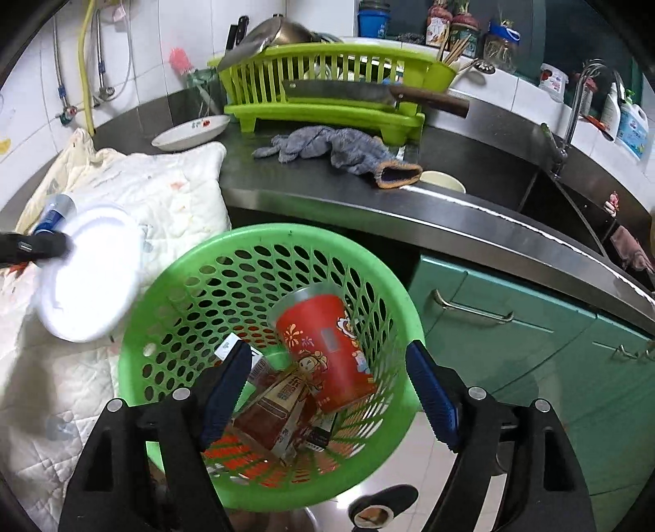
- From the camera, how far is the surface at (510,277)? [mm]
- approx. 252 mm
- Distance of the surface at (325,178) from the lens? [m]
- approx. 0.293 m
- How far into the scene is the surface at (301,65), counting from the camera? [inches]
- approx. 12.1 in
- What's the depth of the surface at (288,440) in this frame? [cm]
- approx. 20.1 cm
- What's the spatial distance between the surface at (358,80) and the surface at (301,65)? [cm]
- approx. 10.1 cm
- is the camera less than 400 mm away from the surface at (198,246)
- yes
